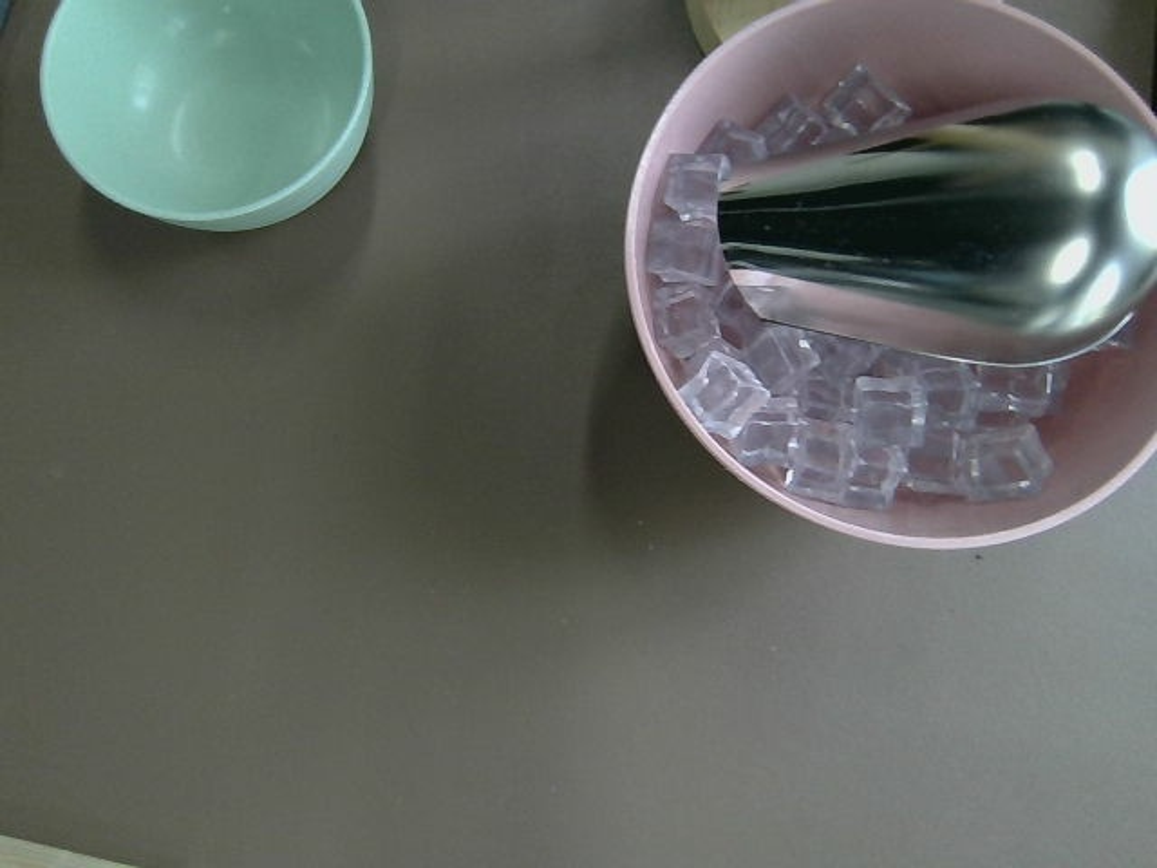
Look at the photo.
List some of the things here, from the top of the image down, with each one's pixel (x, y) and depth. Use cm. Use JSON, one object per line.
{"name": "pink bowl", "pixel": [939, 55], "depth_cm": 31.5}
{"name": "clear plastic ice cube", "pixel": [861, 103], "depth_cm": 33.1}
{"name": "mint green bowl", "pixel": [201, 114], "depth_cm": 38.7}
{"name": "clear plastic ice cube", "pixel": [790, 125], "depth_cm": 33.2}
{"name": "clear plastic ice cube", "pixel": [740, 145], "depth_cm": 32.3}
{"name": "clear plastic ice cube", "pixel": [691, 188], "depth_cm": 31.0}
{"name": "metal scoop", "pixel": [1022, 235], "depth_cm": 26.7}
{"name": "clear plastic ice cube", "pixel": [678, 252], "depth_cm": 31.8}
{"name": "clear plastic ice cube", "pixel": [684, 319], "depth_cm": 31.9}
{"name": "clear plastic ice cube", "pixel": [781, 355], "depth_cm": 31.5}
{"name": "clear plastic ice cube", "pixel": [1036, 391], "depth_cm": 30.8}
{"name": "clear plastic ice cube", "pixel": [724, 395], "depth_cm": 30.7}
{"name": "clear plastic ice cube", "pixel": [821, 398], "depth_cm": 31.8}
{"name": "clear plastic ice cube", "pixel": [888, 411], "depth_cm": 31.4}
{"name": "clear plastic ice cube", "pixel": [767, 438], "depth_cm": 32.0}
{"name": "clear plastic ice cube", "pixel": [819, 454], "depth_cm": 31.8}
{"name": "clear plastic ice cube", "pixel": [1015, 462], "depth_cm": 30.1}
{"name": "clear plastic ice cube", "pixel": [935, 465], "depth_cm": 31.2}
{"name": "clear plastic ice cube", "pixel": [872, 474], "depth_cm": 31.6}

